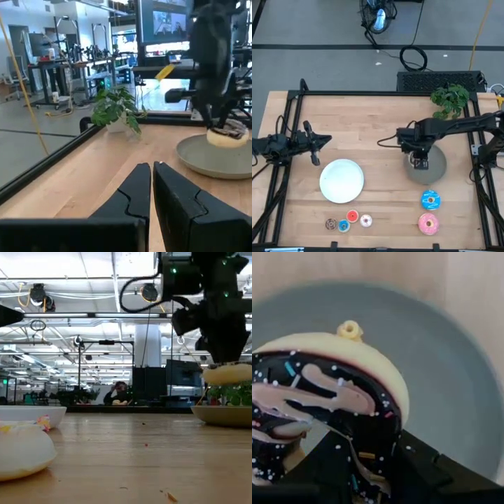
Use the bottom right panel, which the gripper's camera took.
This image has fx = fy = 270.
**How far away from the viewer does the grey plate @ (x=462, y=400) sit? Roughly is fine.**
17 cm

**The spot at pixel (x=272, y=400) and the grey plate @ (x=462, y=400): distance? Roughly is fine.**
12 cm

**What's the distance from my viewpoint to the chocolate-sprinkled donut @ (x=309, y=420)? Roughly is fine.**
8 cm

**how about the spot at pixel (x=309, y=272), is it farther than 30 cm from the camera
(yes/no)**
no

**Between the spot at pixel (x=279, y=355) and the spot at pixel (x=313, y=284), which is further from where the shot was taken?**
the spot at pixel (x=313, y=284)

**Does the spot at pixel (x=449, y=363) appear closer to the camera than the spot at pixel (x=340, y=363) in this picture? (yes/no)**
no

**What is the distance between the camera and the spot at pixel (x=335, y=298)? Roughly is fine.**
15 cm

